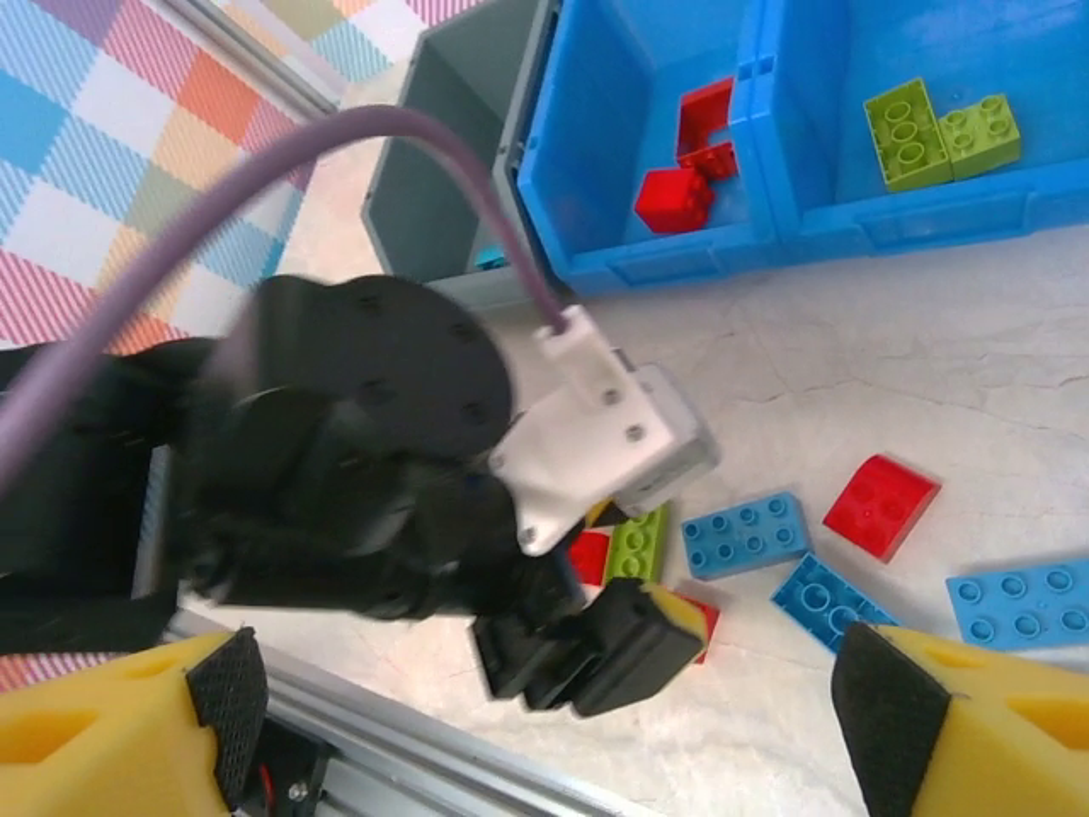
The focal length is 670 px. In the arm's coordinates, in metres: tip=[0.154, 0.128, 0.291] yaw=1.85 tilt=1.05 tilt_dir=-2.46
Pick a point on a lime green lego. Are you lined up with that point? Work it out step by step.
Lime green lego: pixel (909, 145)
Spot straight below the gripper: (897, 716)
Error right in the picture ≈ 0.076 m
Error up in the picture ≈ 0.285 m
Picture right, in the arm's axes = (cos(yaw), sin(yaw)) = (cos(1.85), sin(1.85)) = (-0.276, 0.961)
Picture up, in the arm's axes = (-sin(yaw), cos(yaw)) = (-0.961, -0.276)
Move = error right × picture right + error up × picture up = 0.076 × (-0.276, 0.961) + 0.285 × (-0.961, -0.276) = (-0.295, -0.006) m
New position = tip + move = (0.154, 0.128) + (-0.295, -0.006) = (-0.141, 0.122) m
Distance to move = √((-0.295)² + (-0.006)²) = 0.295 m
Lined up (within 0.02 m)? 0.295 ≥ 0.02, so no
